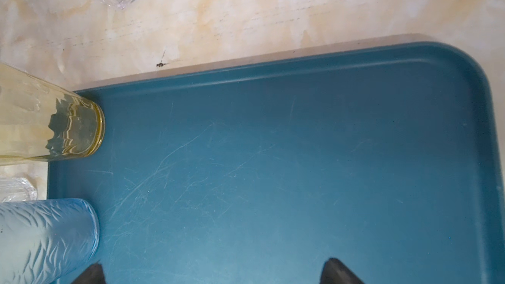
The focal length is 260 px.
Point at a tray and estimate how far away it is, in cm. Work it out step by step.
Position in the image: (258, 170)
Opposite edges: (97, 252), (503, 200)
Size in the image = sqrt((503 - 97)^2 + (252 - 200)^2) = 409 px
Real size ≈ 32.8 cm
Distance = focal length * real size / size in the image = 260 * 32.8 / 409 = 20.9 cm
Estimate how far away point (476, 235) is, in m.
0.16
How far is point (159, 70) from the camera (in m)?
0.26
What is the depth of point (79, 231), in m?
0.24
